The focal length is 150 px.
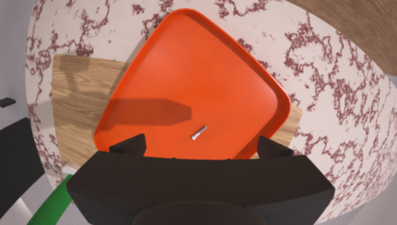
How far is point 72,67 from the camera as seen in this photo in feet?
0.667

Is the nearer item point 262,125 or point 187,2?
point 187,2

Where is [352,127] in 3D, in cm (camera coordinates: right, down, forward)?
(37.7, 3.5, 24.1)

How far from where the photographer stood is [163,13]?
18.6 cm

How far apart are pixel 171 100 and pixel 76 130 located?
0.215 metres

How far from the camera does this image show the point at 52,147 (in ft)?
0.848

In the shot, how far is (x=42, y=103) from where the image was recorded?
0.735 feet

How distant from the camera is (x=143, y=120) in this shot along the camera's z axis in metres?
0.229

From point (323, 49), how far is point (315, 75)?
52 millimetres

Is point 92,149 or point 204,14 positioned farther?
point 92,149

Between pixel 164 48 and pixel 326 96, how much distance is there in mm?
297

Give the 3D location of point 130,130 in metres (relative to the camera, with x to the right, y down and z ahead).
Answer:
(-0.110, 0.028, 0.234)

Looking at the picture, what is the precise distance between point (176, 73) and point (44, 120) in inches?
13.55

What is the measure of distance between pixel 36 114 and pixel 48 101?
0.265 ft

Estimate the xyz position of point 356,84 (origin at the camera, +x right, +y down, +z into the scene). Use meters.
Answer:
(0.353, -0.063, 0.211)

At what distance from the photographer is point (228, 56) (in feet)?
0.660

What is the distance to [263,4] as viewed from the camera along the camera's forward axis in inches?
7.06

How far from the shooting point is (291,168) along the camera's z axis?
0.238 ft

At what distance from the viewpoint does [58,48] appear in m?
0.192

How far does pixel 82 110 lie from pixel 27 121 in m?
1.724

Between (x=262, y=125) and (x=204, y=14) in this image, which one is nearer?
(x=204, y=14)
